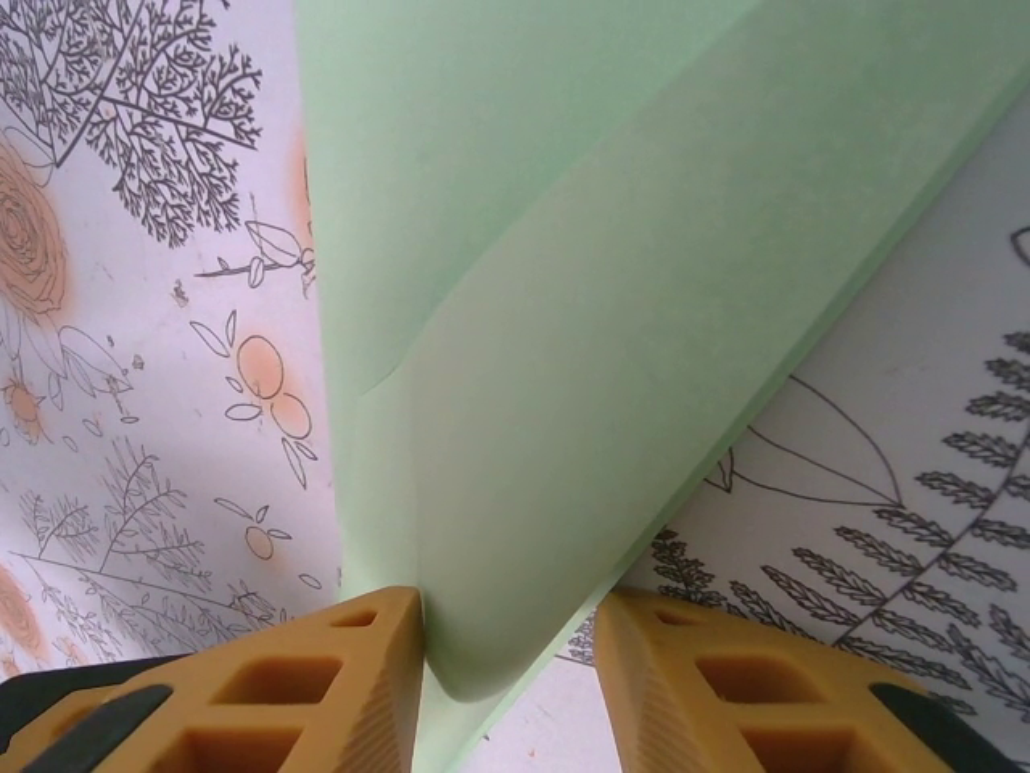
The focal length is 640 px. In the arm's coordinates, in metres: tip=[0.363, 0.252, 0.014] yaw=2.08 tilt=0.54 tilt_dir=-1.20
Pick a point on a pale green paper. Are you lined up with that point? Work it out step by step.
Pale green paper: at (581, 261)
Where the gripper would land: (520, 616)
Error right in the picture ~ 0.007 m
Error up in the picture ~ 0.053 m
Picture right, in the arm's axes = (cos(yaw), sin(yaw)) = (cos(2.08), sin(2.08)) = (-0.487, 0.873)
Picture up, in the arm's axes = (-sin(yaw), cos(yaw)) = (-0.873, -0.487)
Move = error right * picture right + error up * picture up = 0.007 * (-0.487, 0.873) + 0.053 * (-0.873, -0.487) = (-0.050, -0.020) m
Target = tip + move = (0.363, 0.252) + (-0.050, -0.020) = (0.313, 0.232) m
Distance to move = sqrt((-0.050)**2 + (-0.020)**2) = 0.054 m
Lined up (within 0.02 m)? 0.054 >= 0.02, so no
